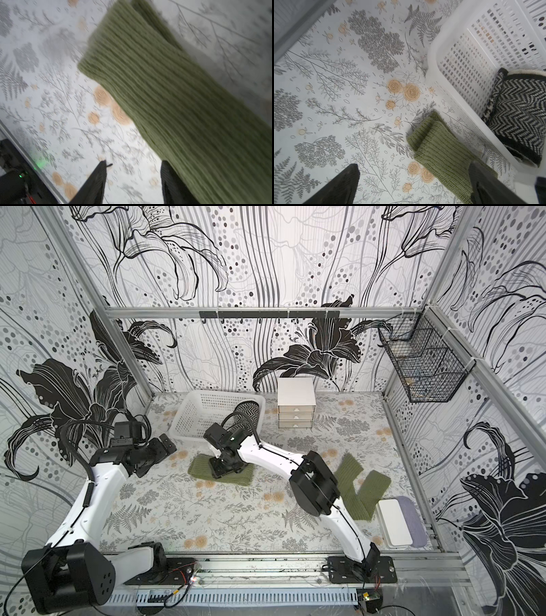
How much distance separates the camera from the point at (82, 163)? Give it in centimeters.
20.9 cm from the camera.
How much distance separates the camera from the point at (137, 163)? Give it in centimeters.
17.5 cm from the camera.
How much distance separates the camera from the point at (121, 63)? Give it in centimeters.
13.9 cm from the camera.
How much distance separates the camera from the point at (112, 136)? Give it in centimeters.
18.2 cm from the camera.
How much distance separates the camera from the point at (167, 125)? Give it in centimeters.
13.3 cm from the camera.
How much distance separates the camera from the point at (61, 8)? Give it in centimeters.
17.8 cm from the camera.
